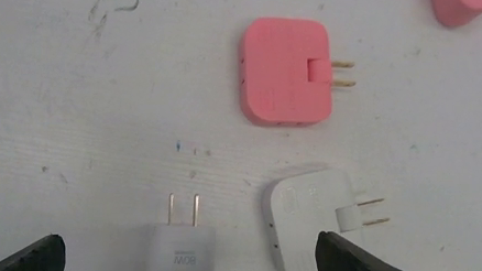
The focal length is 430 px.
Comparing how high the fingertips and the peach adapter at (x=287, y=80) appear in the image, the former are lower.
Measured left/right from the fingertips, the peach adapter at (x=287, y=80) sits 5.3 cm to the right.
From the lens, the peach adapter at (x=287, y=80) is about 25.8 cm away.
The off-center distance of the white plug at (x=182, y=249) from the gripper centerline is 0.7 cm to the left.
